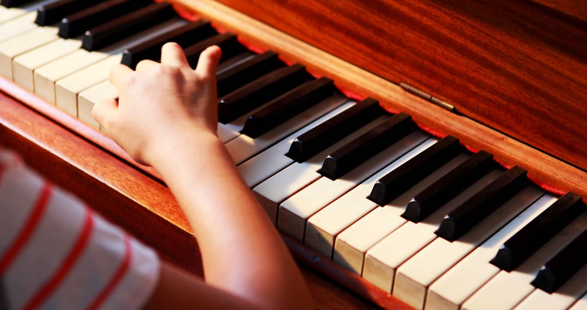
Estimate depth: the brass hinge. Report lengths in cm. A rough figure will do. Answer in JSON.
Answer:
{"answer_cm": 86}
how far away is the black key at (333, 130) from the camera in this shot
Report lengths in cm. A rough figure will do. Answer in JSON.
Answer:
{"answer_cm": 84}
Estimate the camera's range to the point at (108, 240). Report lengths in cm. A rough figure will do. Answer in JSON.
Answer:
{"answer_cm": 56}
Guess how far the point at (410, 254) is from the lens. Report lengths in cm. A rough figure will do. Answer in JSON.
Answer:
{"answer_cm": 74}
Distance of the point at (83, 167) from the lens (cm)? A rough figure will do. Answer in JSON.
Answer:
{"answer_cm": 84}
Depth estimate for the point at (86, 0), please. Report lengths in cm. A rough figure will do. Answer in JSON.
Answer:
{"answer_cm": 98}
